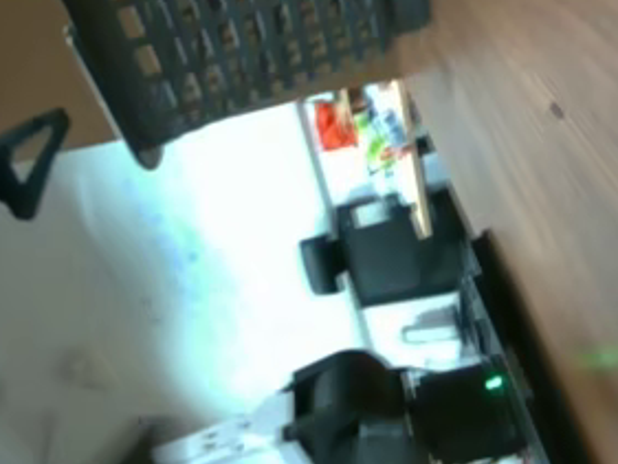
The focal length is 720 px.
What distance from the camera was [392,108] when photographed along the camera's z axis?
7.201 ft

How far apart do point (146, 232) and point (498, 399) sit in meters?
2.64

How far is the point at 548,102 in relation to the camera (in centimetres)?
33.2

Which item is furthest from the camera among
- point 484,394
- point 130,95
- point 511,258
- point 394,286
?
point 394,286

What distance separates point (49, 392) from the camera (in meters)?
3.31

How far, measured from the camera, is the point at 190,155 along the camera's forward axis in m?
2.84

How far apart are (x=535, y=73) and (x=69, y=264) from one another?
9.620 feet

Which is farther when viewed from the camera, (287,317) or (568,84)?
(287,317)

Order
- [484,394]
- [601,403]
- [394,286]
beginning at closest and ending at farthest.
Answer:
[601,403], [484,394], [394,286]

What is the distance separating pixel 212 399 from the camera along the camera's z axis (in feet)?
11.18

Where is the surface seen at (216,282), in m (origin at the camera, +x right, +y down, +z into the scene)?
(-0.407, 0.217, 3.120)

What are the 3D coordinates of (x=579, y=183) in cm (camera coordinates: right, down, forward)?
(11.9, -2.2, 32.1)

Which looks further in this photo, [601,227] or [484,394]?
[484,394]

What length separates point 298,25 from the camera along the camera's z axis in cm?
57.4

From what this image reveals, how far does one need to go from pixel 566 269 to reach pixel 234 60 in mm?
327

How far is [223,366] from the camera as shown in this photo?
130.99 inches

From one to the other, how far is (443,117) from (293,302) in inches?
101.07

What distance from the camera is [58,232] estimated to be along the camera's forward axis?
2959 millimetres

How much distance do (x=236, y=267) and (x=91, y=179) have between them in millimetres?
717

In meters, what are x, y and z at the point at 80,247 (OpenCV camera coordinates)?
(-0.975, 0.064, 2.999)

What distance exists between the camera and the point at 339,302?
3.21 meters

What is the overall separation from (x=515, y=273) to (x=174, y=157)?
2443 millimetres

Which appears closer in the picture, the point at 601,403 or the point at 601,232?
the point at 601,232
